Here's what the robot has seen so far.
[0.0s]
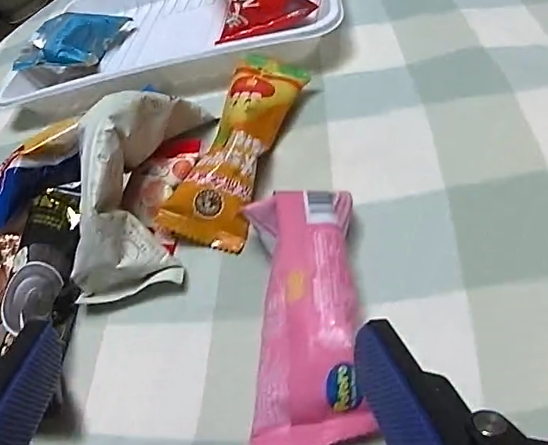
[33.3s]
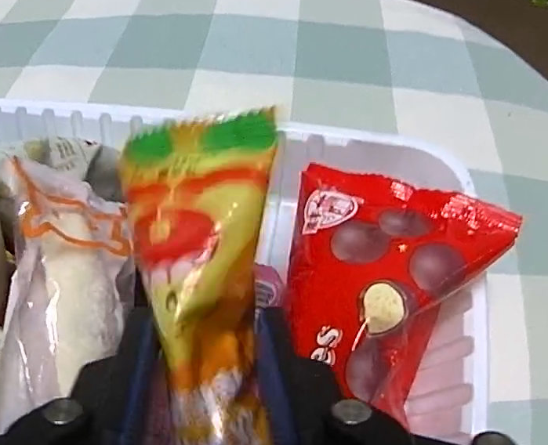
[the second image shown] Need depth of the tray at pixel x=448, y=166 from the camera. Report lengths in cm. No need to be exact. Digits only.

17

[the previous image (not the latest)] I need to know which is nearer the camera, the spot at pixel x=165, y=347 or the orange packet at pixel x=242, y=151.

spot at pixel x=165, y=347

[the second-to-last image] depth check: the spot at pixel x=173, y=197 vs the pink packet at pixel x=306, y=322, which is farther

spot at pixel x=173, y=197

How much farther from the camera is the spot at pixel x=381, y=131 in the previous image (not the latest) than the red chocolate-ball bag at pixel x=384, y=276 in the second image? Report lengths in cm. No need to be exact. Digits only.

11

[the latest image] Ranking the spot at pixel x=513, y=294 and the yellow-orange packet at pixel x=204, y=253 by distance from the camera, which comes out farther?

spot at pixel x=513, y=294

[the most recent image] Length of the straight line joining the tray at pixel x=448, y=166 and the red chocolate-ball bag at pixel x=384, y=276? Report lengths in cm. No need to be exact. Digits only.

7

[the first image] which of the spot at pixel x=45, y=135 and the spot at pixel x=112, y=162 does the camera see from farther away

spot at pixel x=45, y=135

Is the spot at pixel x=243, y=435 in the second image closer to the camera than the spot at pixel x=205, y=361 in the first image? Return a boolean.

True

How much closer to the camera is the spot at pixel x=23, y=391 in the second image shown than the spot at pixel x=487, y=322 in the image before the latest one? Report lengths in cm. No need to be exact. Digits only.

7

